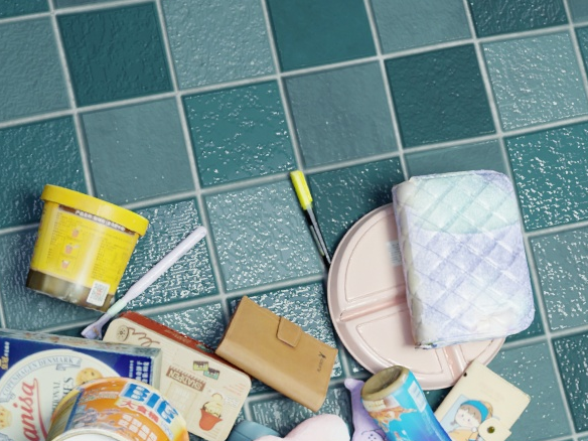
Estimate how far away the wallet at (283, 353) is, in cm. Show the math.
Edge pixels: (228, 325), (328, 384)
True size ~ 13.1 cm
Apparent size = sqrt((328 - 228)**2 + (384 - 325)**2) = 116 px
Focal length ~ 920 px
Depth = focal length * true size / apparent size = 920 * 13.1 / 116 = 103.9 cm
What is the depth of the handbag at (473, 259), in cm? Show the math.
Edge pixels: (450, 172), (477, 340)
True size ~ 19.3 cm
Apparent size = sqrt((477 - 450)**2 + (340 - 172)**2) = 170 px
Depth = focal length * true size / apparent size = 920 * 19.3 / 170 = 104.4 cm
